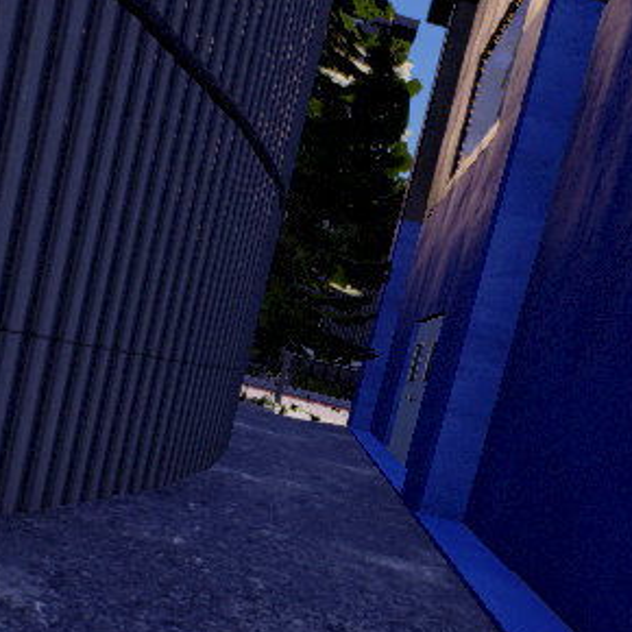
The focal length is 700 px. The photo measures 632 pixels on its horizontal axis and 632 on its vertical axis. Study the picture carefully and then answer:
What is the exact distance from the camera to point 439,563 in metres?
4.89

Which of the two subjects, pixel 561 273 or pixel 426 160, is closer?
pixel 561 273

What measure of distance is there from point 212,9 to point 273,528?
3374mm

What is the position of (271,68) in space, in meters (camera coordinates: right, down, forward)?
(-0.34, -1.85, 5.93)

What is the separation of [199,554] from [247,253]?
3.18 metres

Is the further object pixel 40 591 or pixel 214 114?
pixel 214 114

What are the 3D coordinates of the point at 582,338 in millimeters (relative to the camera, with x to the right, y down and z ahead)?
(1924, 195, 5028)

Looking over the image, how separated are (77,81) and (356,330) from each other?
67.5 feet

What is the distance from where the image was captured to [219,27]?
16.2 feet

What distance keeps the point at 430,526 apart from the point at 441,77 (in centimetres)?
1344

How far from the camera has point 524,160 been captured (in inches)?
273

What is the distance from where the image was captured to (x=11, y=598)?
2620mm

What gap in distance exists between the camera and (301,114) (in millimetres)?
7839

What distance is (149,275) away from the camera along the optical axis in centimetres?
462

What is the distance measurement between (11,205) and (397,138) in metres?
30.3

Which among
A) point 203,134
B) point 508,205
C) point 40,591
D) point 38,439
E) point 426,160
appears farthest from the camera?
point 426,160

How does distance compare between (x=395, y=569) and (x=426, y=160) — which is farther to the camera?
(x=426, y=160)

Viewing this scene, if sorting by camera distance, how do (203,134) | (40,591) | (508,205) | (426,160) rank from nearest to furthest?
(40,591), (203,134), (508,205), (426,160)

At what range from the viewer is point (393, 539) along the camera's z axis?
535cm

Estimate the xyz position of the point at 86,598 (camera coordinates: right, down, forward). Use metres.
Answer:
(-0.97, 1.19, 2.78)

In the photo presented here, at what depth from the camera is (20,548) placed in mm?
3211

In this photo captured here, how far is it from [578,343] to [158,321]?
299 centimetres

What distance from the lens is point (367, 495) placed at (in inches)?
284
